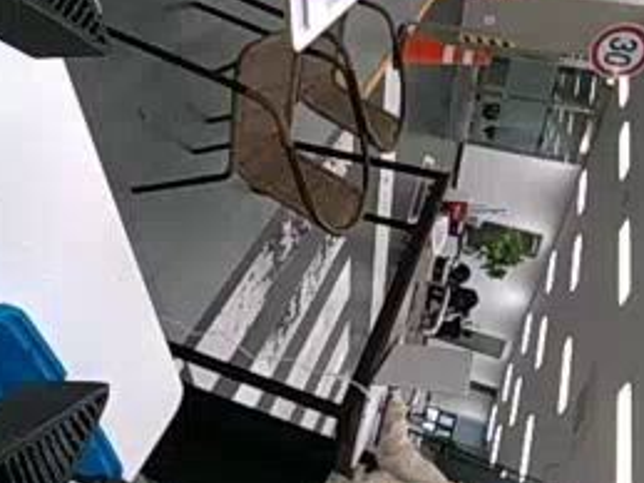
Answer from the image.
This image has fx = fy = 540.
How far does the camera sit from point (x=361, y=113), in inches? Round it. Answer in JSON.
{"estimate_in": 71}

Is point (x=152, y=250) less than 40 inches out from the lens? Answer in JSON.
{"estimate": false}

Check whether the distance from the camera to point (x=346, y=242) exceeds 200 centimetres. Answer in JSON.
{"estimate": true}

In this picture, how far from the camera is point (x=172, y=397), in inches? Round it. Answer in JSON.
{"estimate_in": 33}

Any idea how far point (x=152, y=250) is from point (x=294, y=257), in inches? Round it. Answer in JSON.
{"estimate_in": 64}

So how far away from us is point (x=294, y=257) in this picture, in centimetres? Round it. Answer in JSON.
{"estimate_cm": 359}

